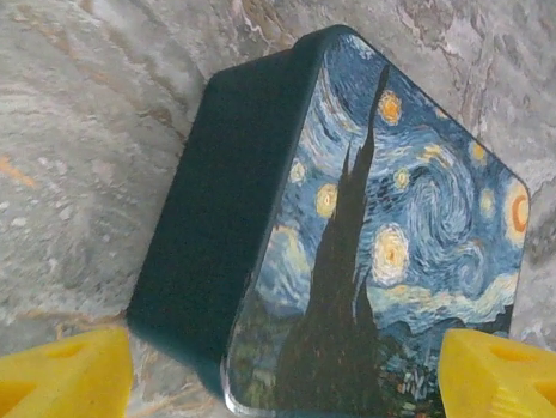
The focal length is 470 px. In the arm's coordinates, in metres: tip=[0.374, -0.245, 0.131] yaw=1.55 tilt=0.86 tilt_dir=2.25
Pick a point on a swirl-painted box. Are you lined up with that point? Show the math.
Swirl-painted box: pixel (340, 226)
Where the gripper would land if lowered vertically: (89, 286)
Gap right in the picture ≈ 0.057 m
Gap up in the picture ≈ 0.023 m
Picture right, in the arm's axes = (cos(yaw), sin(yaw)) = (cos(1.55), sin(1.55)) = (0.021, 1.000)
Picture up, in the arm's axes = (-sin(yaw), cos(yaw)) = (-1.000, 0.021)
Move = gap right × picture right + gap up × picture up = 0.057 × (0.021, 1.000) + 0.023 × (-1.000, 0.021) = (-0.022, 0.057) m
New position = tip + move = (0.374, -0.245) + (-0.022, 0.057) = (0.352, -0.188) m
Length of the move = √((-0.022)² + 0.057²) = 0.061 m
Lined up (within 0.02 m)? 0.061 ≥ 0.02, so no
